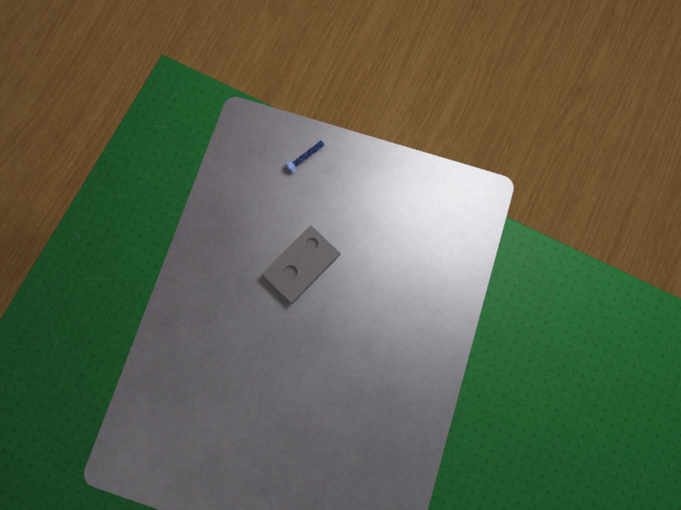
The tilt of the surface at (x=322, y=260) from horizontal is 0°.
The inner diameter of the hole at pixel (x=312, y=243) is 0.014 m.
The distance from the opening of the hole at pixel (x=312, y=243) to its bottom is 0.004 m.
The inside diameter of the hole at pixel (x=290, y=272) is 0.015 m.
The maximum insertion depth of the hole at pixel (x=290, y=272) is 0.004 m.
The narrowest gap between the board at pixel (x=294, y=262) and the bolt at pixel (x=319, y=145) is 0.067 m.
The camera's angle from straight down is 9°.
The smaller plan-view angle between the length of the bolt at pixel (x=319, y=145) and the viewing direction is 52°.
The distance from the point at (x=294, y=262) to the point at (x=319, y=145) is 0.140 m.
